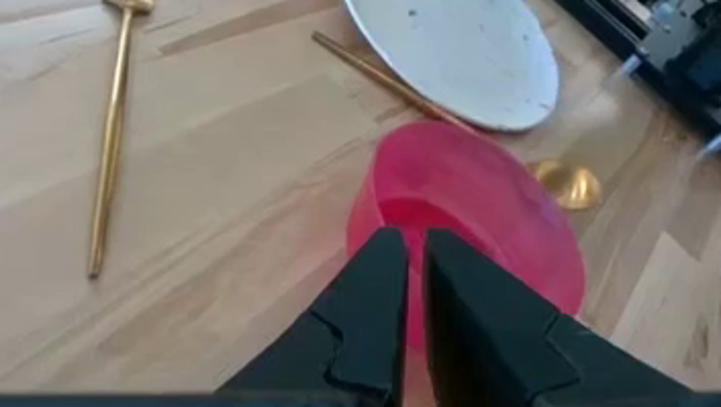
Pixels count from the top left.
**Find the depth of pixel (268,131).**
~349 millimetres

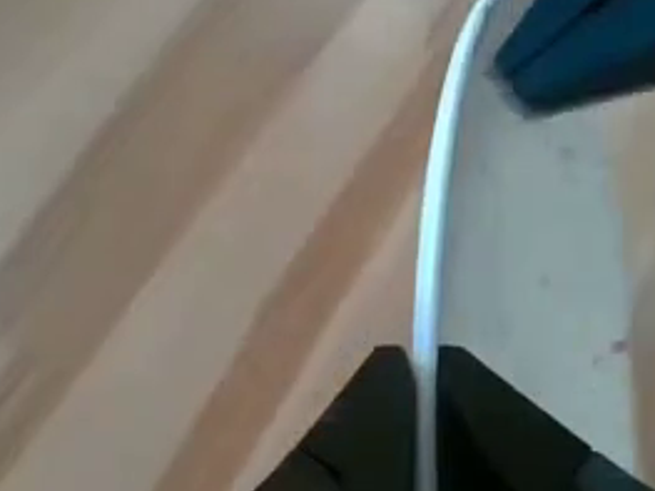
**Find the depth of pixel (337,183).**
~223 millimetres

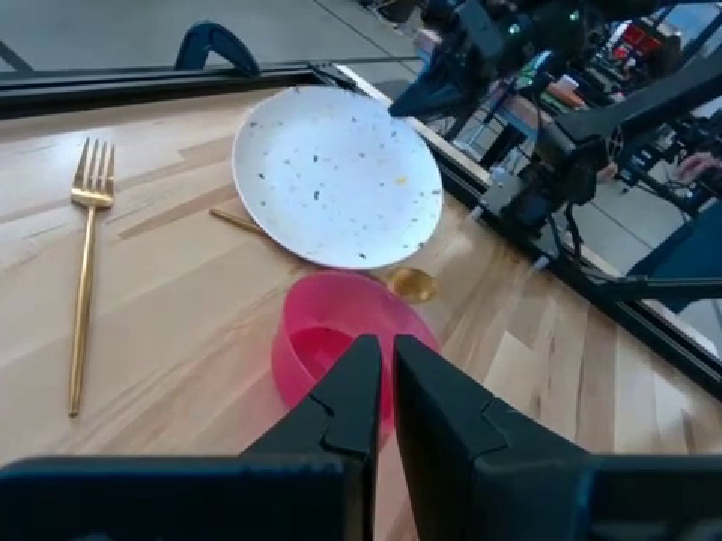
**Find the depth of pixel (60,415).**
~236 millimetres

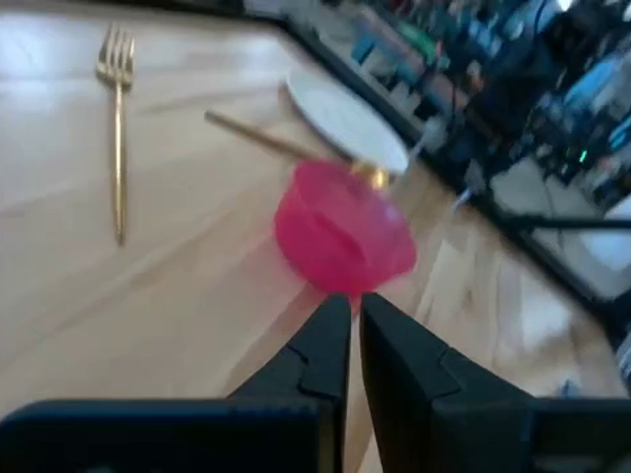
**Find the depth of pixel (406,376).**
~68 millimetres

